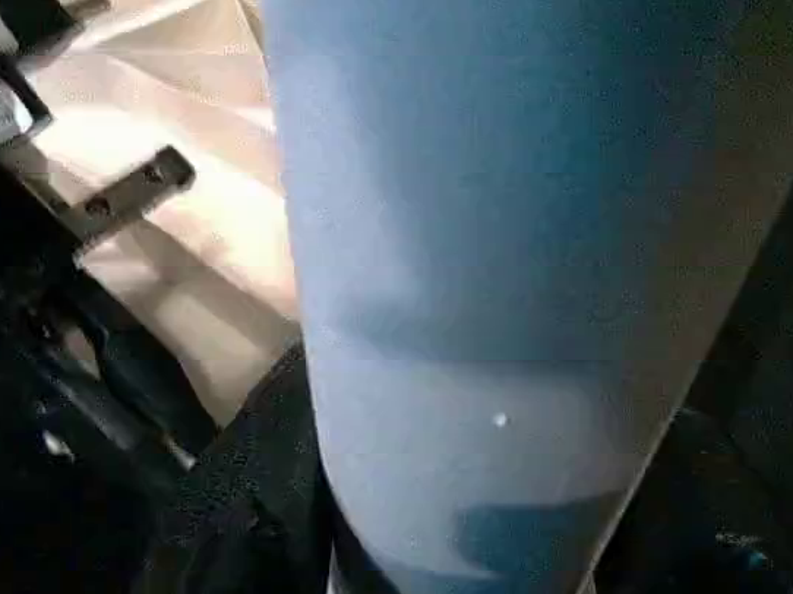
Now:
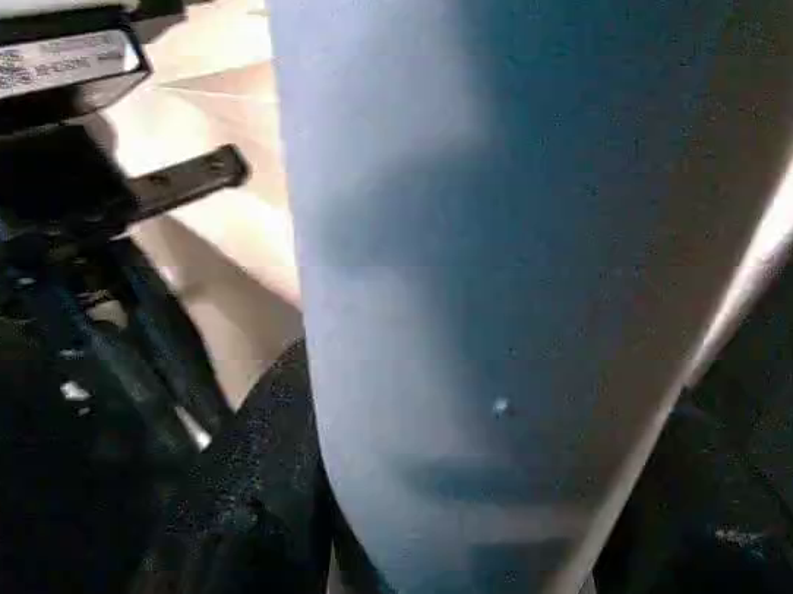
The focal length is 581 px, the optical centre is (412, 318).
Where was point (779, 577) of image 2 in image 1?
on the gripper
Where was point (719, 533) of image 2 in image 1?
on the gripper
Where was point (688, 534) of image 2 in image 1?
on the gripper
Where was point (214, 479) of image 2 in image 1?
on the gripper
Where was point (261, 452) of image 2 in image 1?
on the gripper
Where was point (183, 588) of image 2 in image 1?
on the gripper
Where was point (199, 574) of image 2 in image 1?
on the gripper
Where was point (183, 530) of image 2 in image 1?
on the gripper
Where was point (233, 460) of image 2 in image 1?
on the gripper
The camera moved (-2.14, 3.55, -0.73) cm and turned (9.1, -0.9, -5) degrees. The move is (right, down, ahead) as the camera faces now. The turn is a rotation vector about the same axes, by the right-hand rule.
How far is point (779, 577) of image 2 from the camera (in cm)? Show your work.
Match in image 1: it moves with the camera, so can't triangulate
Depth ≈ 5.7 cm
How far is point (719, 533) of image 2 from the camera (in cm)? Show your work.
Match in image 1: it moves with the camera, so can't triangulate
Depth ≈ 6.2 cm
